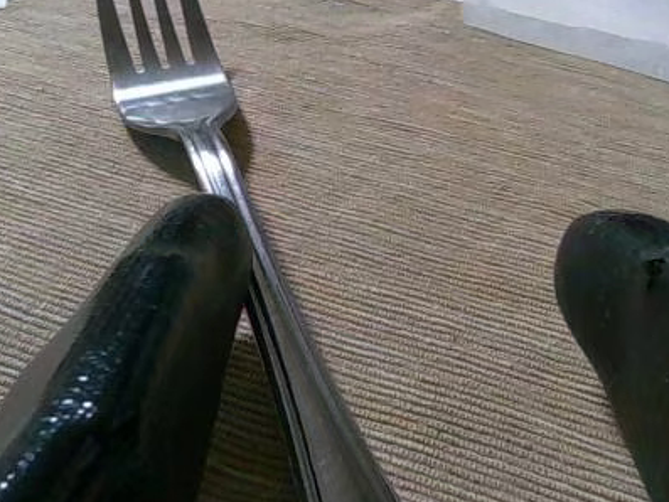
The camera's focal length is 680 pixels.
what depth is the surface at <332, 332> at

Roughly 11.0cm.

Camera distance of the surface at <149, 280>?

Roughly 7.3cm.

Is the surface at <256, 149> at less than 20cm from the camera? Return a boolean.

True

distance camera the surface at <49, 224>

Roughly 12.3cm.

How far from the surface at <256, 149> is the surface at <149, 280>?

Roughly 7.3cm.

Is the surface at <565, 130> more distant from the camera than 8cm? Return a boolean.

True

